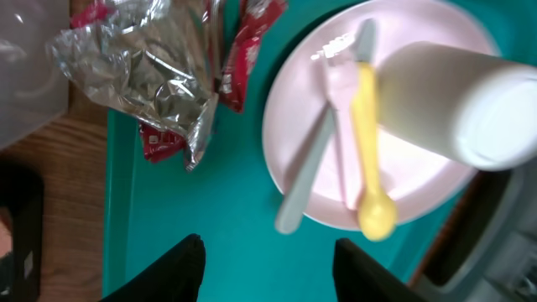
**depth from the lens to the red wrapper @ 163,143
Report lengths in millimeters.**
182 millimeters

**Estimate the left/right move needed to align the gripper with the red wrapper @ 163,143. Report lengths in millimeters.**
Left 71 millimeters

